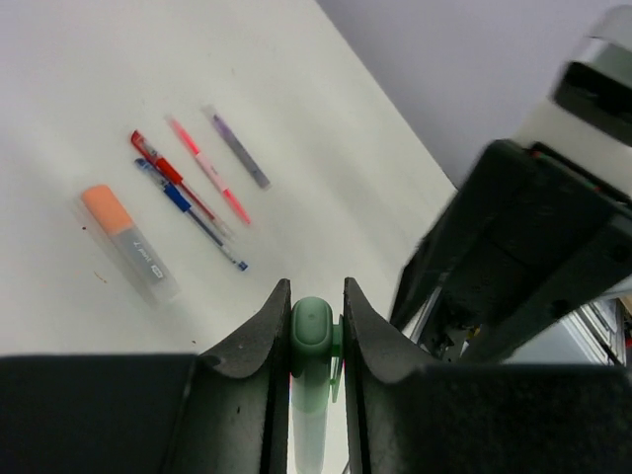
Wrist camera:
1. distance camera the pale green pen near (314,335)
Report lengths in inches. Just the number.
4.8
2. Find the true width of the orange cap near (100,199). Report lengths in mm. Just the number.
23
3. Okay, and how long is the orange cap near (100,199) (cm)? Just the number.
4.6
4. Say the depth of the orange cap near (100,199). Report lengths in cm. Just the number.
33.2
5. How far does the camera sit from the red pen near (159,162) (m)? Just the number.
0.385
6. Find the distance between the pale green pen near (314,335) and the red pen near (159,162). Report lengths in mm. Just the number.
327
